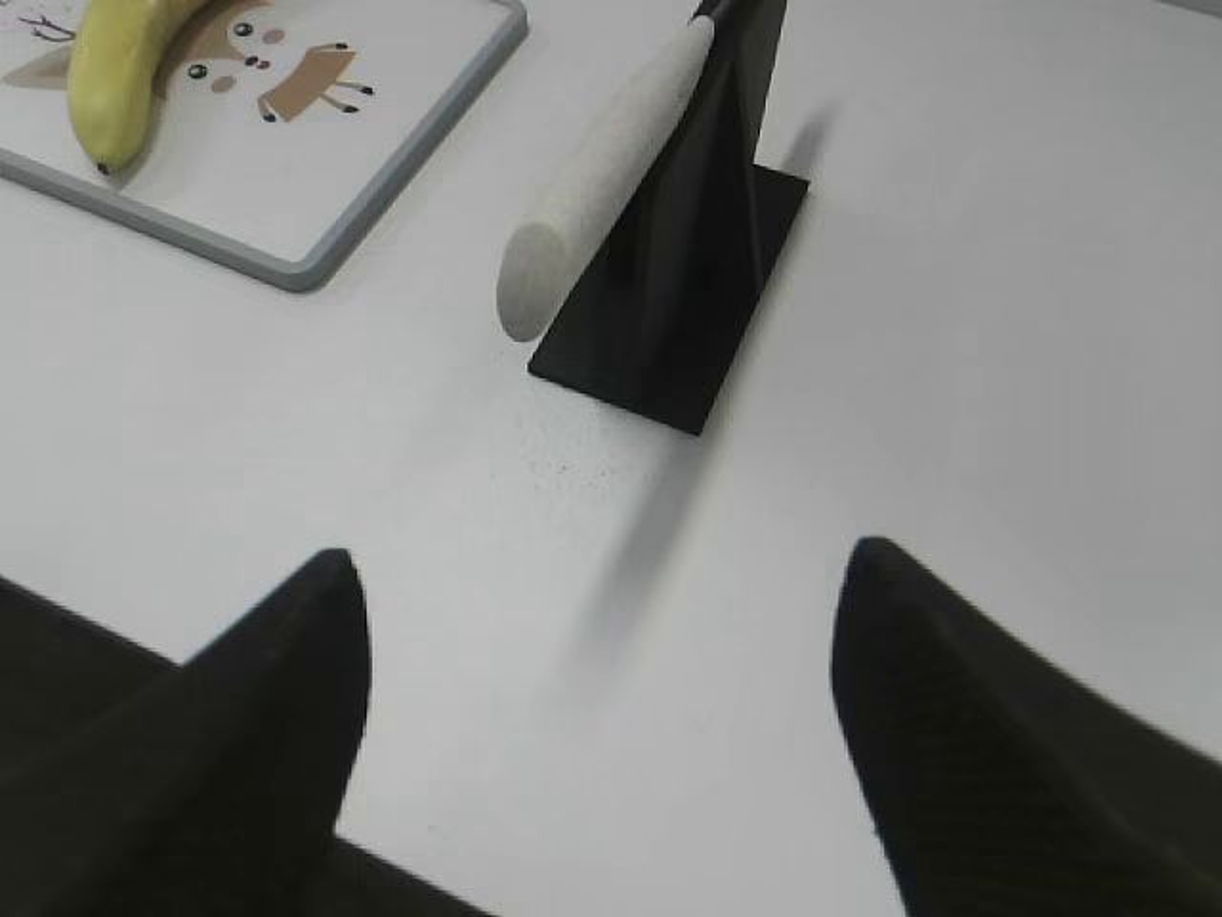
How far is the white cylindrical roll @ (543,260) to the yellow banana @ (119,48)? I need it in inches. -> 12.6
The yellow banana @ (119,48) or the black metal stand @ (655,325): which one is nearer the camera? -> black metal stand
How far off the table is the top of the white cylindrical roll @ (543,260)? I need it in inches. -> 5.9
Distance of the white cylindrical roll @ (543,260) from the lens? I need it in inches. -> 9.3
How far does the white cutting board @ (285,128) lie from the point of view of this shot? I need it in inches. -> 18.0
